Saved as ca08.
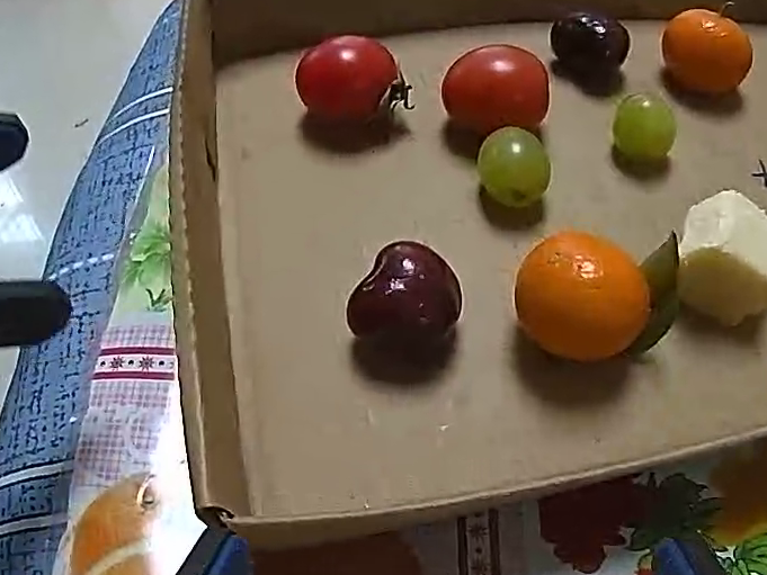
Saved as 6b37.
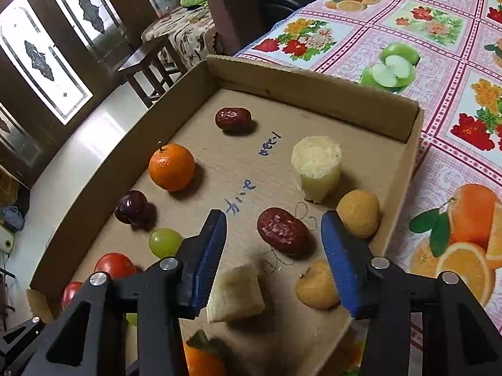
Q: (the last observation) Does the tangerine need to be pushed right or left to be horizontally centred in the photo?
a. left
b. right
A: b
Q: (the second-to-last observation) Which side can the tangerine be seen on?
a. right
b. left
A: a
